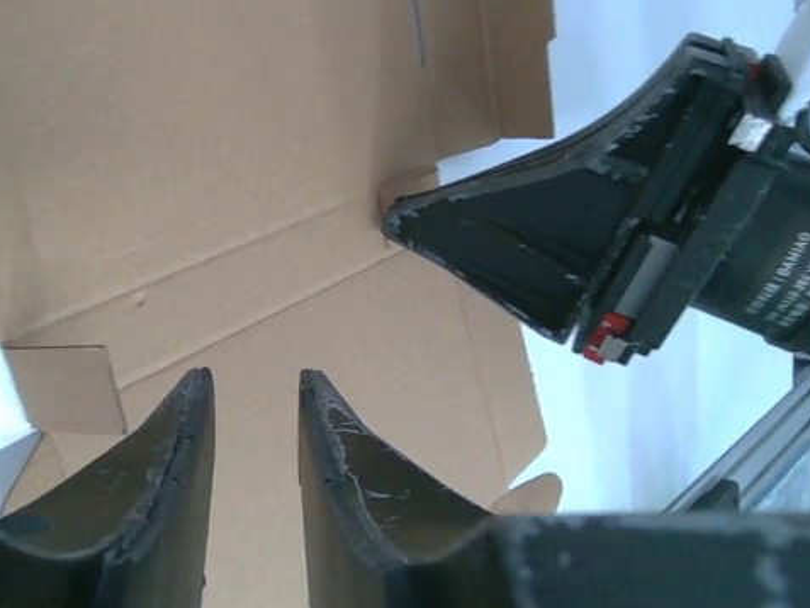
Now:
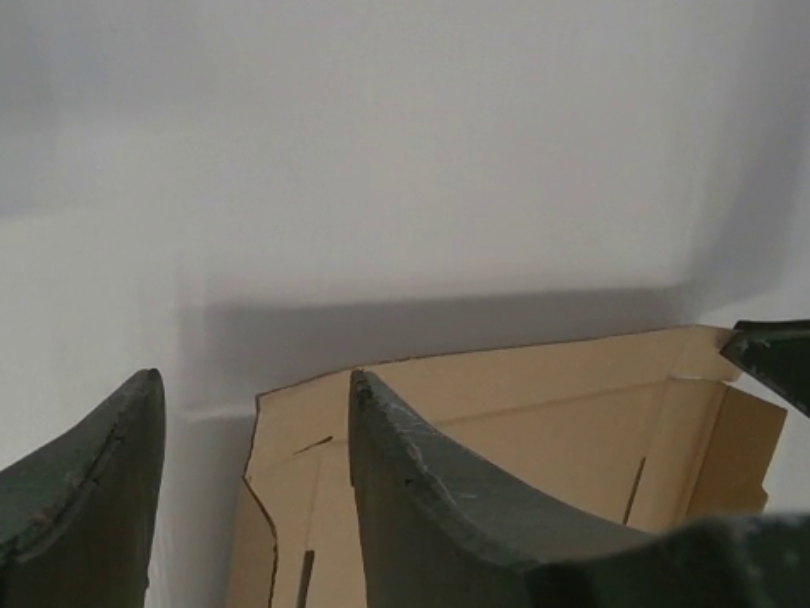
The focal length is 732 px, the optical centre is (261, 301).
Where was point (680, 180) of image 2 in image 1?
out of view
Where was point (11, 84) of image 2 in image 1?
out of view
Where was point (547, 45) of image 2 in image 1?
out of view
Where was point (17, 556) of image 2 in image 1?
on the gripper
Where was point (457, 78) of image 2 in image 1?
out of view
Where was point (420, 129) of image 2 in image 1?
out of view
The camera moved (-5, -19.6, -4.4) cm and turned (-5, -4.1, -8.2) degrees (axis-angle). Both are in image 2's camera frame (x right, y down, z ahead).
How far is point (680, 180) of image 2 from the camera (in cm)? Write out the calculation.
Match in image 1: out of view, so can't triangulate
Estimated depth: about 31.6 cm
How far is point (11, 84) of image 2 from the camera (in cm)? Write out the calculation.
Match in image 1: out of view, so can't triangulate
Estimated depth: about 16.2 cm
